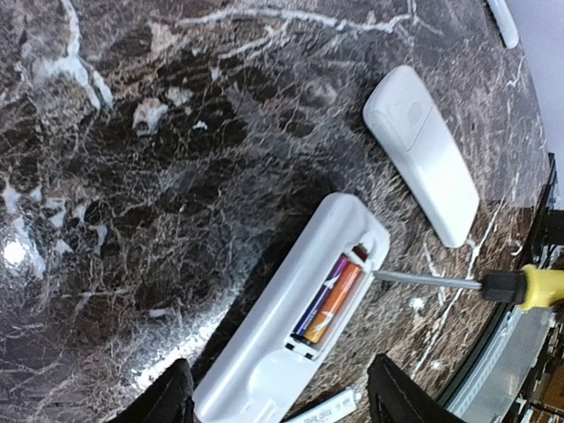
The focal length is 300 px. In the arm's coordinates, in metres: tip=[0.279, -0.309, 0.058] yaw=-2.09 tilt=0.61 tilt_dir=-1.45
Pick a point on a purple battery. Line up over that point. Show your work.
Purple battery: pixel (331, 279)
Going straight down, the gripper lands at: (243, 335)
Offset right in the image ≈ 0.043 m
Offset up in the image ≈ 0.019 m
Image right, in the arm's axes = (cos(yaw), sin(yaw)) = (cos(-2.09), sin(-2.09)) = (-0.496, -0.868)
Image up, in the arm's axes = (-sin(yaw), cos(yaw)) = (0.868, -0.496)
Move = offset right · image right + offset up · image up = 0.043 · (-0.496, -0.868) + 0.019 · (0.868, -0.496) = (-0.005, -0.047) m
Goal = tip + move = (0.279, -0.309) + (-0.005, -0.047) = (0.274, -0.356) m
Distance to move = √((-0.005)² + (-0.047)²) = 0.047 m
Lined up before moving (within 0.02 m)? 0.047 ≥ 0.02, so no
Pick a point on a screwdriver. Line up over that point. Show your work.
Screwdriver: pixel (530, 286)
Going straight down, the gripper lands at: (243, 335)
Offset right in the image ≈ 0.082 m
Offset up in the image ≈ 0.023 m
Image right, in the arm's axes = (cos(yaw), sin(yaw)) = (cos(-2.09), sin(-2.09)) = (-0.496, -0.868)
Image up, in the arm's axes = (-sin(yaw), cos(yaw)) = (0.868, -0.496)
Move = offset right · image right + offset up · image up = 0.082 · (-0.496, -0.868) + 0.023 · (0.868, -0.496) = (-0.021, -0.083) m
Goal = tip + move = (0.279, -0.309) + (-0.021, -0.083) = (0.258, -0.392) m
Distance to move = √((-0.021)² + (-0.083)²) = 0.086 m
Lined up before moving (within 0.02 m)? 0.086 ≥ 0.02, so no
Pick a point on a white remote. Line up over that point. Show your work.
White remote: pixel (402, 116)
Going straight down, the gripper lands at: (243, 335)
Offset right in the image ≈ 0.097 m
Offset up in the image ≈ 0.102 m
Image right, in the arm's axes = (cos(yaw), sin(yaw)) = (cos(-2.09), sin(-2.09)) = (-0.496, -0.868)
Image up, in the arm's axes = (-sin(yaw), cos(yaw)) = (0.868, -0.496)
Move = offset right · image right + offset up · image up = 0.097 · (-0.496, -0.868) + 0.102 · (0.868, -0.496) = (0.040, -0.135) m
Goal = tip + move = (0.279, -0.309) + (0.040, -0.135) = (0.319, -0.444) m
Distance to move = √(0.040² + (-0.135)²) = 0.141 m
Lined up before moving (within 0.02 m)? 0.141 ≥ 0.02, so no
